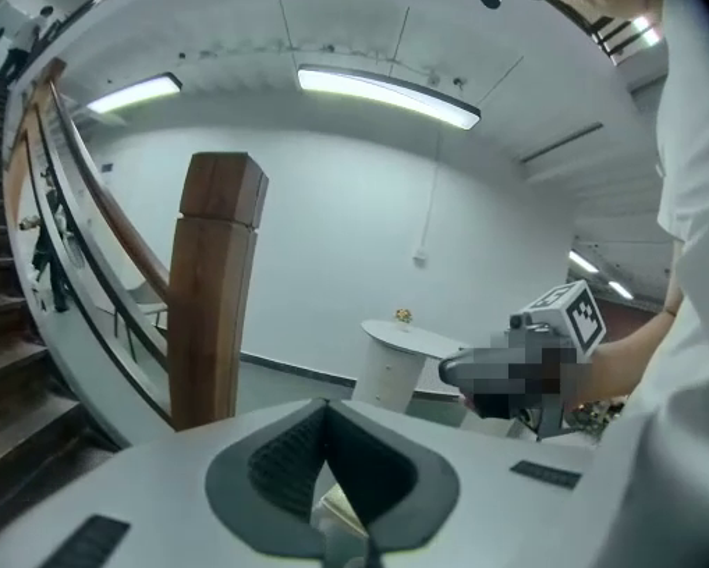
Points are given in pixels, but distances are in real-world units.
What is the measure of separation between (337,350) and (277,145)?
1927 millimetres

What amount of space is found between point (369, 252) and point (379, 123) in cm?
120.1

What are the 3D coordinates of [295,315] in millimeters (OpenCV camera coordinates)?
(-507, 273, 1760)

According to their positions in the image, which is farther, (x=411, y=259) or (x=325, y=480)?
(x=411, y=259)

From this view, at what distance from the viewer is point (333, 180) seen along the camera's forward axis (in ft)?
5.533

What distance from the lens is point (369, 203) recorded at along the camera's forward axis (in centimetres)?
173.3

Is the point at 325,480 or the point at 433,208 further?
the point at 433,208

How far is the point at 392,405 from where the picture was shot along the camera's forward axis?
4.029ft

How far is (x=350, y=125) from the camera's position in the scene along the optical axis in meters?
1.652

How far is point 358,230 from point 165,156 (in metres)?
2.159

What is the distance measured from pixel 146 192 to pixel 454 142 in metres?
3.127

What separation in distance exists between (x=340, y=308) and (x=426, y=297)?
77.2 centimetres

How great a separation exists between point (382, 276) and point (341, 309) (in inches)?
17.67

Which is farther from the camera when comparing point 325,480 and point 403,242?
point 403,242

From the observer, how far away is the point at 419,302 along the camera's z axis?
1.853m

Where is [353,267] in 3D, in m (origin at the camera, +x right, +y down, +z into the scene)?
(-0.010, -0.136, 1.771)

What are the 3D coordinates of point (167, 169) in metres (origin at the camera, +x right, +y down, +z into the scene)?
(-1.829, -1.223, 1.486)

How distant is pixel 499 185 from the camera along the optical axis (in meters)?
1.824

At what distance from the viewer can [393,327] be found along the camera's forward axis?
4.897 feet

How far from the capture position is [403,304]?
184.0cm

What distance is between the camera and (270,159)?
1.615 meters
